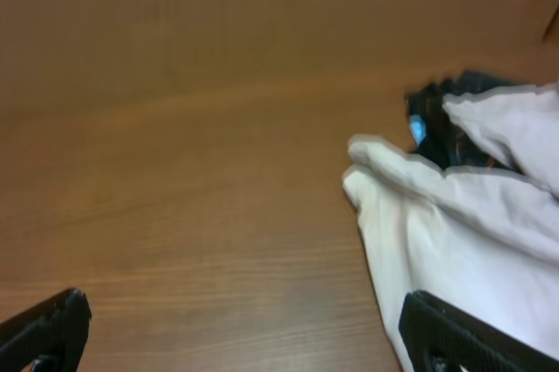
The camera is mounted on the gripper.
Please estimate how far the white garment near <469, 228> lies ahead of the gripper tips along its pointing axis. 20.5 cm
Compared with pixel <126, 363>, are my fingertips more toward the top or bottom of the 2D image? top
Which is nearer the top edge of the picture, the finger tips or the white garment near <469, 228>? the white garment near <469, 228>
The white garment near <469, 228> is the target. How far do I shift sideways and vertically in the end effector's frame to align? 21.6 cm to the right, 10.1 cm down
